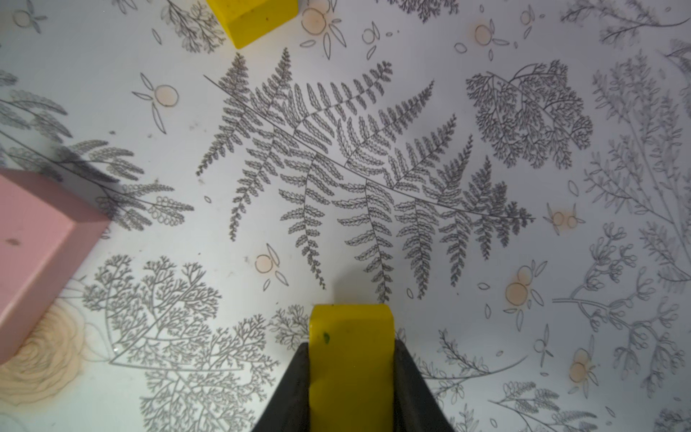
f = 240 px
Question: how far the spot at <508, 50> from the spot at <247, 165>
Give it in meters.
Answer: Around 0.137 m.

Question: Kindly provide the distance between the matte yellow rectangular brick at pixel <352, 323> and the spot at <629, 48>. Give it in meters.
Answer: Around 0.202 m.

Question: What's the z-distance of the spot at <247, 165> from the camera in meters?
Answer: Around 0.102 m.

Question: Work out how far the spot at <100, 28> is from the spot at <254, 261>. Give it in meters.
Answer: Around 0.102 m.

